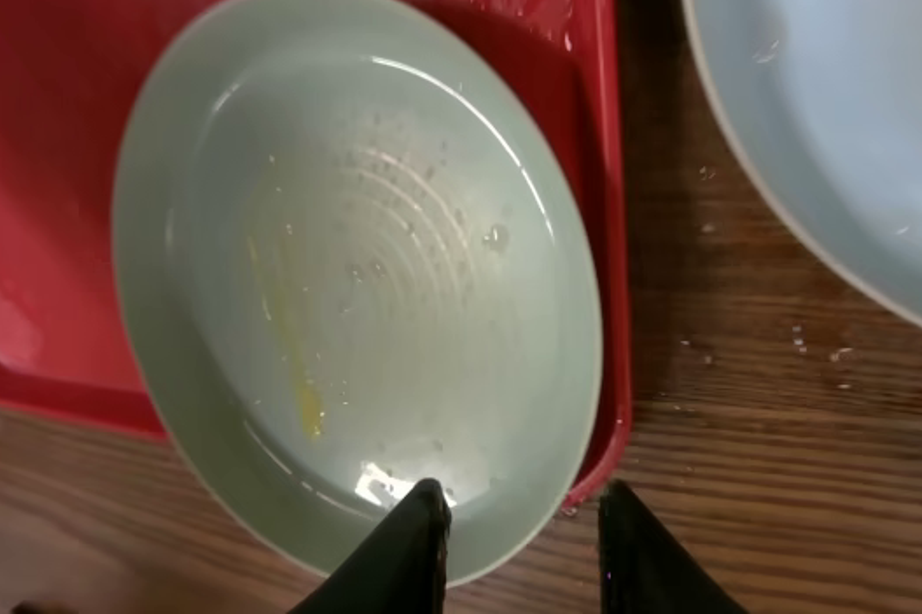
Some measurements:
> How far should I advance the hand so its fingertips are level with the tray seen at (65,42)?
Approximately 0.167 metres.
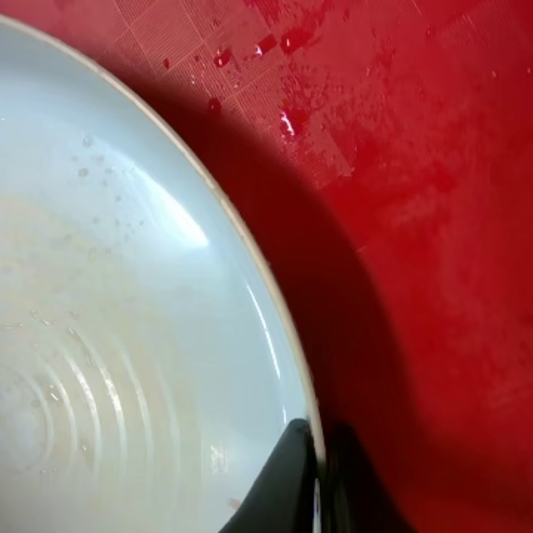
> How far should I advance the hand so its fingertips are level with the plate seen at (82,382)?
Approximately 0.020 metres.
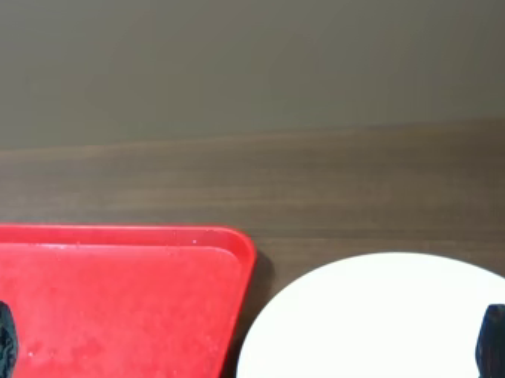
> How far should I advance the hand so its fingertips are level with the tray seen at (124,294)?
Approximately 0.228 metres.
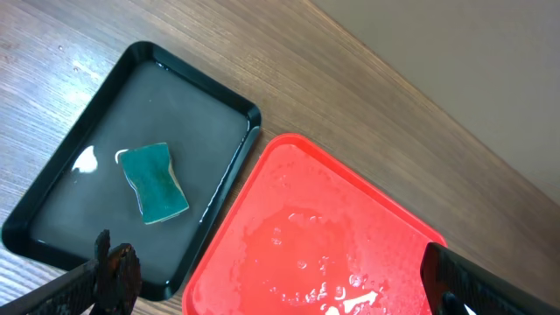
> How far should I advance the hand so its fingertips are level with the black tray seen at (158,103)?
Approximately 0.298 metres.
